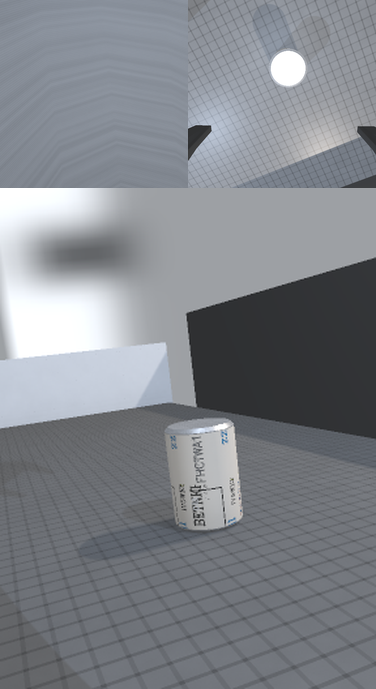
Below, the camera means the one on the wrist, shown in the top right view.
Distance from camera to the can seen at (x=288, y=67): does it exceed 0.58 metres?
No.
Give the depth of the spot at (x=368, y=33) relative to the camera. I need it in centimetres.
Depth: 44 centimetres.
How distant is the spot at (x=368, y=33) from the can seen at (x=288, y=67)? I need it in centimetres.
Estimated: 23 centimetres.
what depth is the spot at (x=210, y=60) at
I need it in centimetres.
45 centimetres, roughly.
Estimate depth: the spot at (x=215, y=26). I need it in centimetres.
Approximately 43 centimetres.
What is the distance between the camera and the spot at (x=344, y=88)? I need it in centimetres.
Depth: 47 centimetres.
